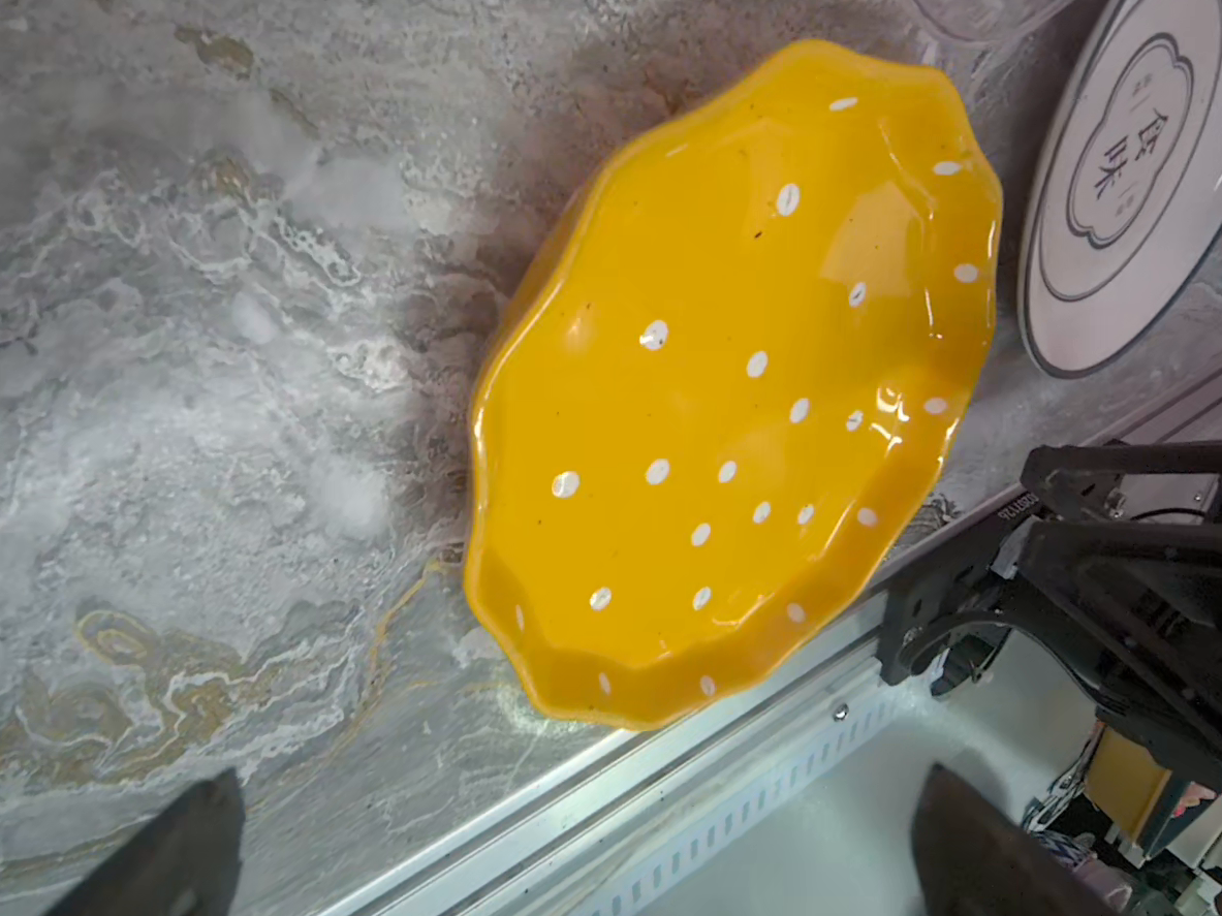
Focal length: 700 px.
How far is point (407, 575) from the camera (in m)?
0.19
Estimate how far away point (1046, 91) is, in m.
0.24
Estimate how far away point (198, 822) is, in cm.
8.6
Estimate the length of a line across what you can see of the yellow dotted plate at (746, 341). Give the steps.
True span ≈ 18.3 cm
Edges: (592, 720), (858, 55)
Apparent span = √((858 − 592)² + (720 − 55)²) = 716 px
